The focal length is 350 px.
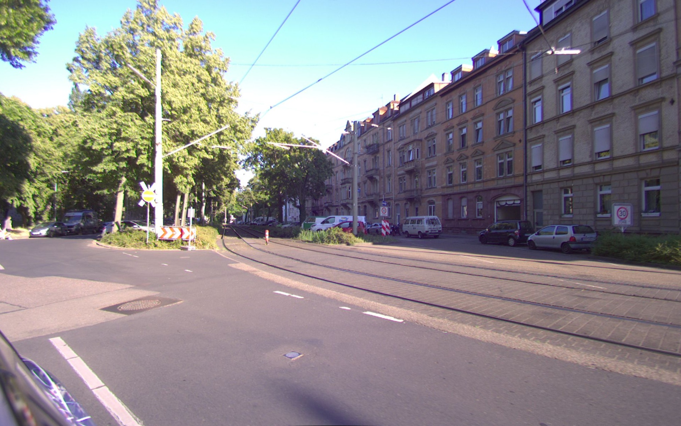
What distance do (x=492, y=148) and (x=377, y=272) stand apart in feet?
85.3

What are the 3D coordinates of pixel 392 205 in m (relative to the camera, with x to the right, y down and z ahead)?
(8.24, -0.96, 50.79)

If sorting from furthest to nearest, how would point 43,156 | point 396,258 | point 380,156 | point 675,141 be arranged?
point 380,156, point 43,156, point 675,141, point 396,258

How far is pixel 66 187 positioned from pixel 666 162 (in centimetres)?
5918

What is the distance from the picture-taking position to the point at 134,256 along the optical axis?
623 inches

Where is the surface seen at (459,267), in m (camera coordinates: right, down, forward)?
(4.20, 1.83, 11.99)

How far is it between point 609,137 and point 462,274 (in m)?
18.3

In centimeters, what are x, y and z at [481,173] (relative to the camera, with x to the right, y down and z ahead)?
(1477, -375, 3586)

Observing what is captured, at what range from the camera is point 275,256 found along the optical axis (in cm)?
1562

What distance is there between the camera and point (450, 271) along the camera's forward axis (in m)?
11.2

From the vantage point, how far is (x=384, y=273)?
10.4 metres

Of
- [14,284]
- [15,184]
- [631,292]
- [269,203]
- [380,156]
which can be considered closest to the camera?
[631,292]

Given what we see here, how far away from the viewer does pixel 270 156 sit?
43937 millimetres

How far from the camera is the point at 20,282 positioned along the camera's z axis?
8991mm

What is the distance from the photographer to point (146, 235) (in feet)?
69.7

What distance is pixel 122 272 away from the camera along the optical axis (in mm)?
10402

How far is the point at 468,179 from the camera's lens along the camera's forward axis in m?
35.4

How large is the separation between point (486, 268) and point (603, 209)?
54.2ft

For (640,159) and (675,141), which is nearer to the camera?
(675,141)

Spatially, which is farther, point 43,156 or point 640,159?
point 43,156

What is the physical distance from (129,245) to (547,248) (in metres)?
22.1

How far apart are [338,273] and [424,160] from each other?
115 feet
